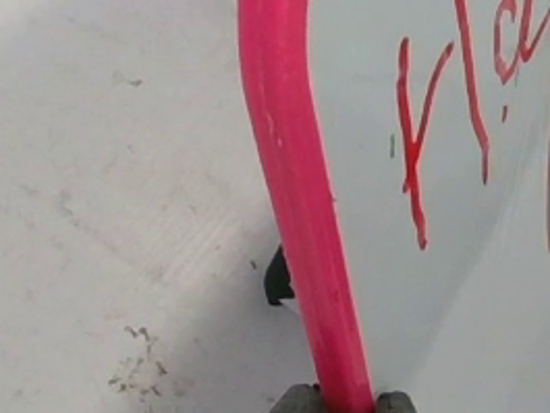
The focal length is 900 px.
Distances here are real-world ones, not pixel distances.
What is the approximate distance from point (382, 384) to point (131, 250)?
0.219m

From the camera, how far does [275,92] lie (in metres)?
0.104

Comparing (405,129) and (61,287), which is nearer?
(405,129)

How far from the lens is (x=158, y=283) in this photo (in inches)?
13.55

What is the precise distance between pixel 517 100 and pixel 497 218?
0.023m

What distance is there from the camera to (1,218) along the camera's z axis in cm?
33.7

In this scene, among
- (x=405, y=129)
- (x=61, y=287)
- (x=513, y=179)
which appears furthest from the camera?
(x=61, y=287)

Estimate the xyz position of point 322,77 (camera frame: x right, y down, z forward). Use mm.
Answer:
(6, -15, 109)

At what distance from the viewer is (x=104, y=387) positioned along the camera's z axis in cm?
31.9

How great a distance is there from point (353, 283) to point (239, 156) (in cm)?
26.0

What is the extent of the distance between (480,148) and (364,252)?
4.5 centimetres

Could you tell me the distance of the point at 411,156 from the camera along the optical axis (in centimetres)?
13.6

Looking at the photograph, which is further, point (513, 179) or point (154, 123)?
point (154, 123)

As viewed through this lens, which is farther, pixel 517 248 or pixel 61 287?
pixel 61 287

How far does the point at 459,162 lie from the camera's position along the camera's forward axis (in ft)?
0.501

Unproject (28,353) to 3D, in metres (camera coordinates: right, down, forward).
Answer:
(-0.084, 0.051, 0.317)

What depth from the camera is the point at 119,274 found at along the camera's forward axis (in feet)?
1.117

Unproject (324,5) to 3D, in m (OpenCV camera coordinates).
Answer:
(0.006, -0.023, 0.107)

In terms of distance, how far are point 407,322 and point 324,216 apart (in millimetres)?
38

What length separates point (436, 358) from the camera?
161 mm

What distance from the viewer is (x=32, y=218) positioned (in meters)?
0.340

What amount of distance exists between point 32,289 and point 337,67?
0.785ft

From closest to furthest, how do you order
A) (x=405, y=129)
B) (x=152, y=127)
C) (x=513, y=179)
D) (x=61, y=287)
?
(x=405, y=129) → (x=513, y=179) → (x=61, y=287) → (x=152, y=127)
